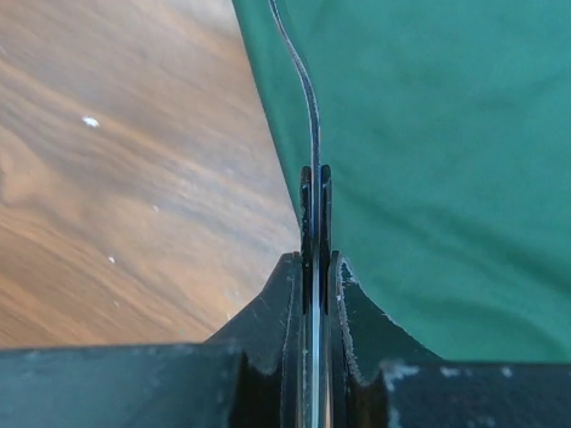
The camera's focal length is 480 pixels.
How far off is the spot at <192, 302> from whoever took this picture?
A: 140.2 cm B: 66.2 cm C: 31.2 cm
C
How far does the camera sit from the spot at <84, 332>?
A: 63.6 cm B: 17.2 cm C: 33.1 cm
C
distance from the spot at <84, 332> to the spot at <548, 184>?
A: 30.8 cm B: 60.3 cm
A
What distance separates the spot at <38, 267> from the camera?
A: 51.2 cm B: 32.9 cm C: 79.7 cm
B
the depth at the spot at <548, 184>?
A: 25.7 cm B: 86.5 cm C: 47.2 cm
A
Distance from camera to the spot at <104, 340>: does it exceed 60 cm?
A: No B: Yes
A
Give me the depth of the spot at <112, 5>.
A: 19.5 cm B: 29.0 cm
B
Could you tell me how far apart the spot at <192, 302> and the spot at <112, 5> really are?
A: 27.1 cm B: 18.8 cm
B
